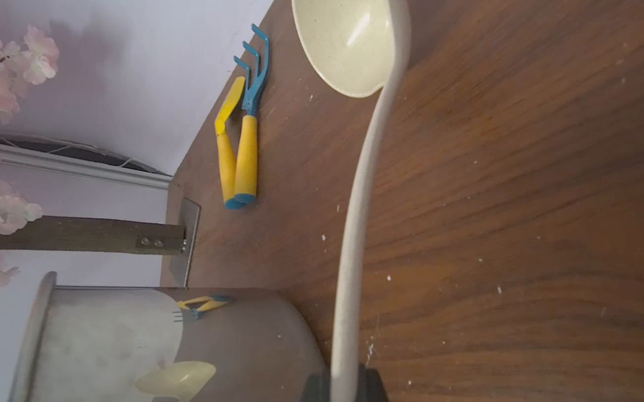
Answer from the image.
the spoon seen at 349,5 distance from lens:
0.181 m
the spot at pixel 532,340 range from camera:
0.139 m
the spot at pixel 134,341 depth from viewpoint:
0.188 m
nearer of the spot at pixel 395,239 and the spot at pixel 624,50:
The spot at pixel 624,50
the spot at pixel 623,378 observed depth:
0.114 m
